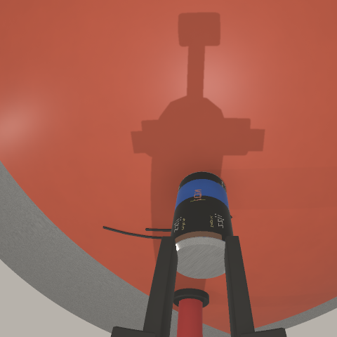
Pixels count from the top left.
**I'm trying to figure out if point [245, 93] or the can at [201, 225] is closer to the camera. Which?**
the can at [201, 225]

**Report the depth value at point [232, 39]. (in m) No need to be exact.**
about 0.18 meters

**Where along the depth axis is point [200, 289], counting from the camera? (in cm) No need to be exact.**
about 42 centimeters

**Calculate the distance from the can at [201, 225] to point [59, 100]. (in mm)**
about 243 millimeters

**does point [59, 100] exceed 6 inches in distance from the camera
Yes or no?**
yes

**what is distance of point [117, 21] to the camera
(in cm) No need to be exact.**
about 19 centimeters

